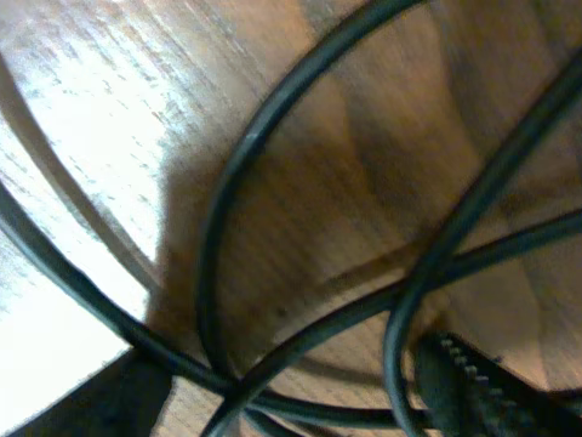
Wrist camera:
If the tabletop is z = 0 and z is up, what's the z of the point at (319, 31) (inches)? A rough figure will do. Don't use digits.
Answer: zero inches
